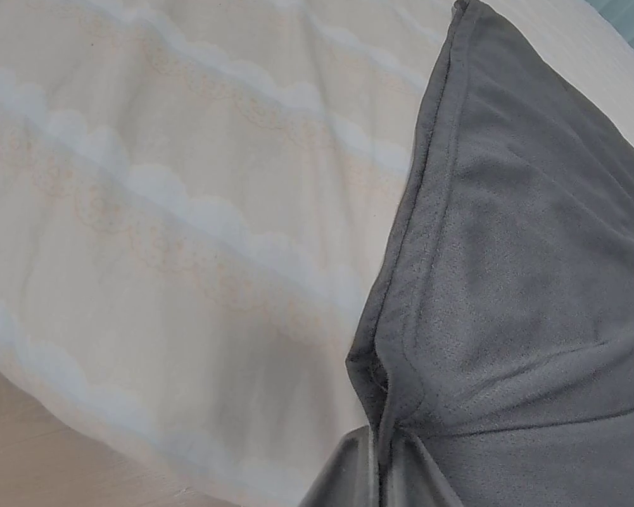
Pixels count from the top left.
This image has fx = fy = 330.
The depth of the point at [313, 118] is 0.159 meters.
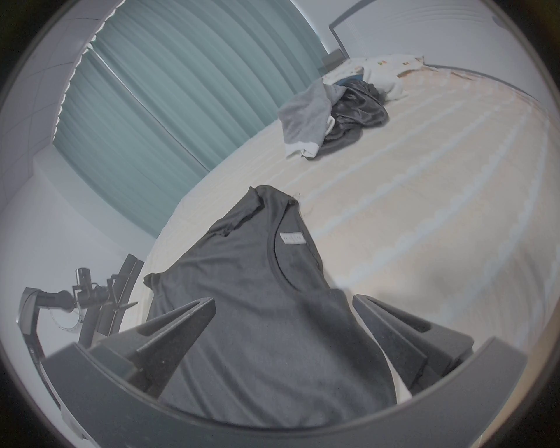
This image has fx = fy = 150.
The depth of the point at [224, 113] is 1.156 meters.
